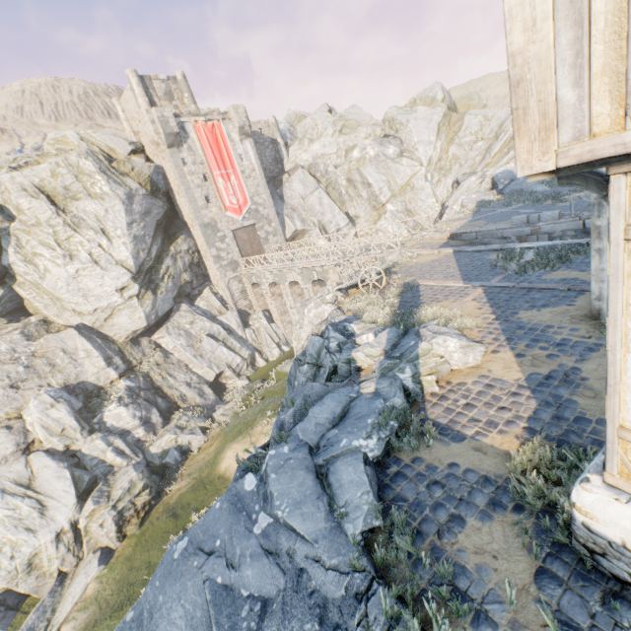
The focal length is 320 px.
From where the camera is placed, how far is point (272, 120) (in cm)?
3681

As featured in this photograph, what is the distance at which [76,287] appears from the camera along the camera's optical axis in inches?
921

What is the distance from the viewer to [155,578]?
14.6ft

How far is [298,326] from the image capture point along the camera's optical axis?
43.0 ft

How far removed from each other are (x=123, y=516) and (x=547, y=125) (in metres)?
21.8

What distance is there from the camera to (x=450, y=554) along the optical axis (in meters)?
3.80

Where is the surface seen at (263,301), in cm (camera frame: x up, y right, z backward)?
(151, -546, -3325)

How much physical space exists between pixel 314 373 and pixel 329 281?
47.2ft

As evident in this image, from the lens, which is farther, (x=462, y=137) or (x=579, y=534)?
(x=462, y=137)

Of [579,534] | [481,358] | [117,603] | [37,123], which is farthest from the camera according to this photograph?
[37,123]

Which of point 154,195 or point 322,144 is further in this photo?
point 322,144

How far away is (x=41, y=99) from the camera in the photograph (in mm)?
74188

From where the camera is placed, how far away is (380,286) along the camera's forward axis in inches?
531

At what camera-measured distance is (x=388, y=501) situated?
4648 mm

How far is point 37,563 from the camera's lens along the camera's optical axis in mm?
15297

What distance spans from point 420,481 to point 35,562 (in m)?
20.6

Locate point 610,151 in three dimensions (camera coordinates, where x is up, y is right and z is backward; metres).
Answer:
(1.01, 1.82, -1.95)

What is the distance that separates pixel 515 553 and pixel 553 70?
15.3 ft

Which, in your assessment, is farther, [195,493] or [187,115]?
[187,115]

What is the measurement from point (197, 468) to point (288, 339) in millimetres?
15191

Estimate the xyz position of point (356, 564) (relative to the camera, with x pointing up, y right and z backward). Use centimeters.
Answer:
(-298, 49, -378)

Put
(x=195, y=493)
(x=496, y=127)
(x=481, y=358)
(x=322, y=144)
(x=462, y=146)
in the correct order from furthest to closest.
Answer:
(x=322, y=144) → (x=462, y=146) → (x=496, y=127) → (x=195, y=493) → (x=481, y=358)

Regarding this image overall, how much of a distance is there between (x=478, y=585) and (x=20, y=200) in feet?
106
